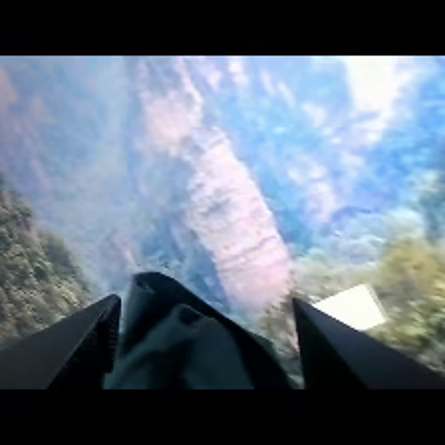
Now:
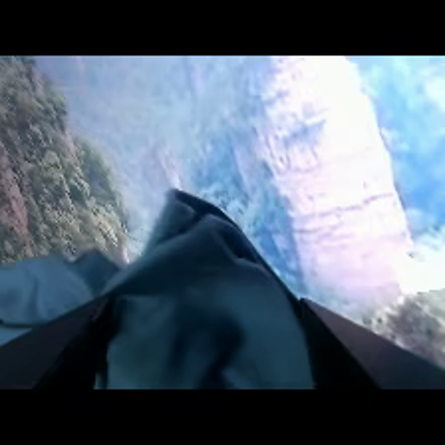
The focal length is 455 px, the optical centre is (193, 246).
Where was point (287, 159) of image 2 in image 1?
[207, 226]
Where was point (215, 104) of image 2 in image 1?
[153, 197]
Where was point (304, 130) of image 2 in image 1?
[217, 205]
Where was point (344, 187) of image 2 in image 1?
[245, 237]
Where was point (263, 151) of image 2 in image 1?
[190, 224]
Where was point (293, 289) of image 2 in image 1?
[224, 312]
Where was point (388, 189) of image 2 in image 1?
[272, 233]
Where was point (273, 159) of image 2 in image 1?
[198, 227]
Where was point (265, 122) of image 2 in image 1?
[190, 204]
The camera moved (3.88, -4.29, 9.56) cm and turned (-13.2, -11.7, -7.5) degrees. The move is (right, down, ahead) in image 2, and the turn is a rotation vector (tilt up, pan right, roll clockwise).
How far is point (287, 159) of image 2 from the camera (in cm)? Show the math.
Same point in image 1: (207, 226)
Lens distortion: small
Without the rotation = (207, 226) rotated by (13.2, 11.7, 7.5) degrees = (314, 124)
Parallax in y = 124 - 159 = -35 px
Pixels from centre = 124 - 246 = -122 px
Depth = (focal length * move down - pixels from centre * move ahead) / parallax = (455 * (-4.29) - (-122) * 9.56) / (-35) = (-1951.95 - (-1166.32)) / (-35) = -785.63 / (-35) = 22.4 cm
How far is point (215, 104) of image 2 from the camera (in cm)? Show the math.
Same point in image 1: (153, 197)
Lens distortion: small
Without the rotation = (153, 197) rotated by (13.2, 11.7, 7.5) degrees = (261, 87)
Parallax in x = 261 - 215 = 46 px
Pixels from centre = 261 - 193 = 68 px
Depth = (focal length * move right - pixels from centre * move ahead) / parallax = (455 * 3.88 - 68 * 9.56) / 46 = (1765.4 - 650.08) / 46 = 1115.32 / 46 = 24.2 cm
